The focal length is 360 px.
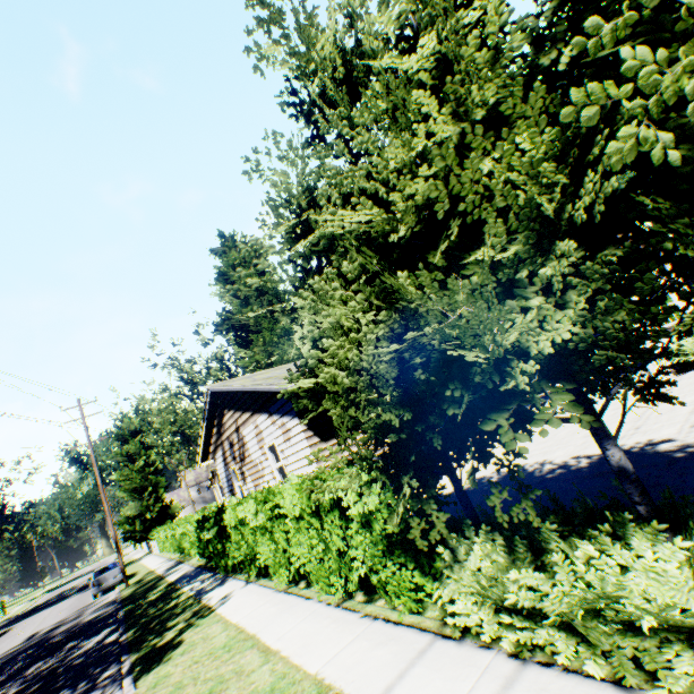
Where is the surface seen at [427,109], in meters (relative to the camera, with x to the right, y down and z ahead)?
(0.59, -1.77, 2.71)

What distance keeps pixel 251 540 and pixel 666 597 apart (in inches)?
369

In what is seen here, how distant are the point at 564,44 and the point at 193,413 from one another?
82730mm

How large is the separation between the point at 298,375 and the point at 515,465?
294cm

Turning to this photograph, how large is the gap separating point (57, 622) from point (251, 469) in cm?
1786

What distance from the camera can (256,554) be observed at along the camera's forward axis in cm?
1022

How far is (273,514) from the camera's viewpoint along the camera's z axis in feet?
28.2

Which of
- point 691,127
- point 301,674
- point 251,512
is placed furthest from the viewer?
point 251,512

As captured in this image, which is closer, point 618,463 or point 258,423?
point 618,463

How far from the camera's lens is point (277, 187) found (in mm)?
5138

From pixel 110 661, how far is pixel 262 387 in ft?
26.2

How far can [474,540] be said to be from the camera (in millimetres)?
4372

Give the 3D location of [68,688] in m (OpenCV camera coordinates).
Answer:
(-6.76, 8.29, 8.64)

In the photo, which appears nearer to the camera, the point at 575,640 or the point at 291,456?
the point at 575,640

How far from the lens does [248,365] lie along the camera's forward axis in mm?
24378

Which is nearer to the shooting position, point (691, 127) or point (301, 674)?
point (691, 127)

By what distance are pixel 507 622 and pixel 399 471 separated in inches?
72.7

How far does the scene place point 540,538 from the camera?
371cm

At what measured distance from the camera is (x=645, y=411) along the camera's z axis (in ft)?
32.9

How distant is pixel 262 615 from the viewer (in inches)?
296

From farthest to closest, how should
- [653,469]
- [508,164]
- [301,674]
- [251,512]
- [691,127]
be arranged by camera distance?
[251,512] → [653,469] → [301,674] → [508,164] → [691,127]

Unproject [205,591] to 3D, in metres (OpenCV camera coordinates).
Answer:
(-4.60, 7.92, 11.62)

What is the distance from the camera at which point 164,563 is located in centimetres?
2416
